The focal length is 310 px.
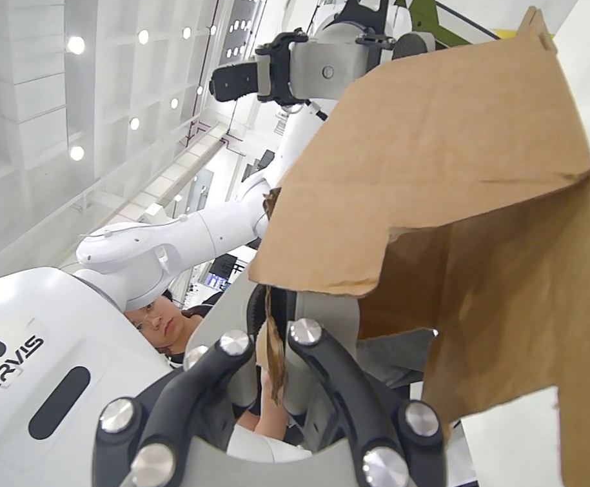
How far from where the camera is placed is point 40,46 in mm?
3536

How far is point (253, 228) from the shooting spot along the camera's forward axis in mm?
521

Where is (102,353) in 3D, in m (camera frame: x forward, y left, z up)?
(0.305, 0.204, -0.115)

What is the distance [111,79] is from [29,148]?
5.433ft

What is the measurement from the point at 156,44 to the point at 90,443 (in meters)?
6.507

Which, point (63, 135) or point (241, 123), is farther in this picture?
point (241, 123)

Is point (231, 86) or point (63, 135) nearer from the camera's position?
point (231, 86)

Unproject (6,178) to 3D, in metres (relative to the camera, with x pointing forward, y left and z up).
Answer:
(3.722, 3.793, 0.857)

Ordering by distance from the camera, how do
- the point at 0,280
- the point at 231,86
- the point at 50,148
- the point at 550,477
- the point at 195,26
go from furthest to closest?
the point at 195,26
the point at 50,148
the point at 0,280
the point at 550,477
the point at 231,86

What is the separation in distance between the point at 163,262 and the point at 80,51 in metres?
5.181

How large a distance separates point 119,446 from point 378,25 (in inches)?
12.69

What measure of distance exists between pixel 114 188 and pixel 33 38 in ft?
8.338

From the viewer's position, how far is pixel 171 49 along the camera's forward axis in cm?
552.1

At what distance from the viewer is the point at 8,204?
151.79 inches

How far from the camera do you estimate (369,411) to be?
0.210 ft

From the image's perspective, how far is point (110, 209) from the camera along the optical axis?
5.348 meters

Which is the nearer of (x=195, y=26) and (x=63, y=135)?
(x=63, y=135)

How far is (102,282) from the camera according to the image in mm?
421

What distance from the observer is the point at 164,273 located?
495mm

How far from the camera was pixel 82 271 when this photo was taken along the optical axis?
427mm

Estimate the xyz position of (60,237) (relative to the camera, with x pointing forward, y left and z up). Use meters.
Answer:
(4.620, 3.737, 0.109)

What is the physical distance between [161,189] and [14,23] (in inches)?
126.44

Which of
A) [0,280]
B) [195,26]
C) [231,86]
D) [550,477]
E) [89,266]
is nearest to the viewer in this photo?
[231,86]
